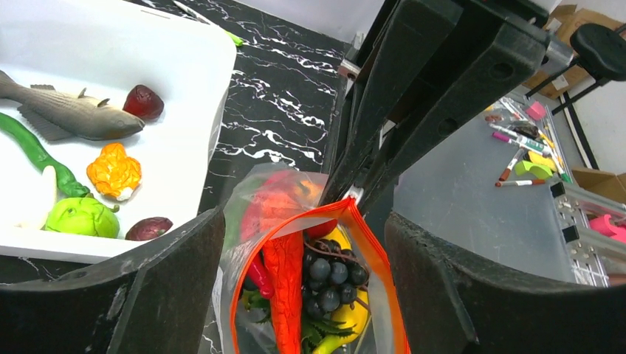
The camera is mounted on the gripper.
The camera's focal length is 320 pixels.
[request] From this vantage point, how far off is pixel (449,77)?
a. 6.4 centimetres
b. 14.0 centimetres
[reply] b.
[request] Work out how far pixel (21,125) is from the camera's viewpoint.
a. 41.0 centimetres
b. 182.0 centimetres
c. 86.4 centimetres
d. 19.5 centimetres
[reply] a.
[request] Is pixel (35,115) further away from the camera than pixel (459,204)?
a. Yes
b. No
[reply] b.
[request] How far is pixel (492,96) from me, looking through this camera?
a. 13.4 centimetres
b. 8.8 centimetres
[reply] a.
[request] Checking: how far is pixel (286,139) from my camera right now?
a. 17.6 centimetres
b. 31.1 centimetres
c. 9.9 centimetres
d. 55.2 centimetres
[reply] d.
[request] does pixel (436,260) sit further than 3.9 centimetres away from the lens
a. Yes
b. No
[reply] a.
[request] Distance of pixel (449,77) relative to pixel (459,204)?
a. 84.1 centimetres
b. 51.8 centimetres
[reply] b.
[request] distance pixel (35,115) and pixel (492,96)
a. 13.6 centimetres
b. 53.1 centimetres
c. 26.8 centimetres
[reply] b.
